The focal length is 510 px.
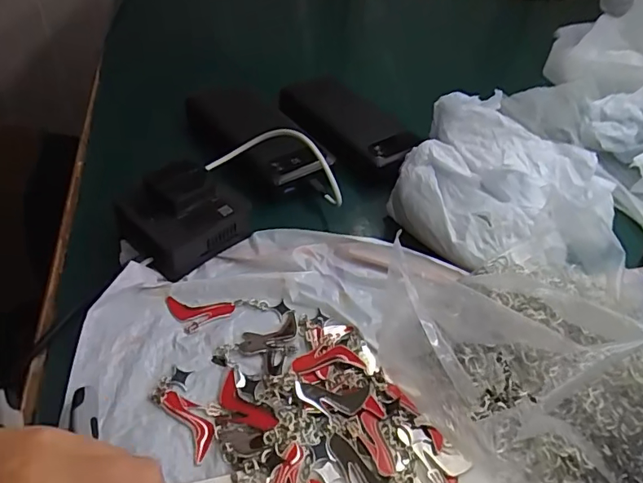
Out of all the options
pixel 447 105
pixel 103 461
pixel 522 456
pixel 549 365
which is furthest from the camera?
pixel 447 105

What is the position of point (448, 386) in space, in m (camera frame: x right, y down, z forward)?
(0.079, 0.090, 0.314)

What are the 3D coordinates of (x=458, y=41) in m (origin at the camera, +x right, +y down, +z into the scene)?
(0.260, -0.379, 0.968)

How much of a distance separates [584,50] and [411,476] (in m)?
0.575

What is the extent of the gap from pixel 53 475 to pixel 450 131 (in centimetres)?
37.5

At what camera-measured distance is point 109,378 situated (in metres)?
0.300

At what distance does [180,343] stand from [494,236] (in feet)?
0.773

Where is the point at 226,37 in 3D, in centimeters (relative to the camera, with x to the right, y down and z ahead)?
(-19.0, -40.6, 101.1)

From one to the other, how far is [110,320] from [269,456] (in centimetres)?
13.5

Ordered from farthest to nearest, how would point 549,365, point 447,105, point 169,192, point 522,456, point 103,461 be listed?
1. point 447,105
2. point 169,192
3. point 549,365
4. point 522,456
5. point 103,461

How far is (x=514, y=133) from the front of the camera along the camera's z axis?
41.9 centimetres

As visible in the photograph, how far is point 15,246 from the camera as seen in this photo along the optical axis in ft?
3.599

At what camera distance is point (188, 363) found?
1.033 feet

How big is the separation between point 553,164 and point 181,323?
32.0 cm

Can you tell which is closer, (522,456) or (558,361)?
(522,456)

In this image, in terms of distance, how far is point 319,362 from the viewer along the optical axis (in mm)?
320

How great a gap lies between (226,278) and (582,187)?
288 mm

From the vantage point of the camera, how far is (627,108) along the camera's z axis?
1.645 feet

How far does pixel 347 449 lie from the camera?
28.3 cm

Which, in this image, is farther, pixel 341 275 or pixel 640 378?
pixel 341 275

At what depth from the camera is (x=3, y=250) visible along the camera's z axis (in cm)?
108.0

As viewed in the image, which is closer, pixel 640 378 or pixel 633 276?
pixel 640 378

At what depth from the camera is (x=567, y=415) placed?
0.966ft
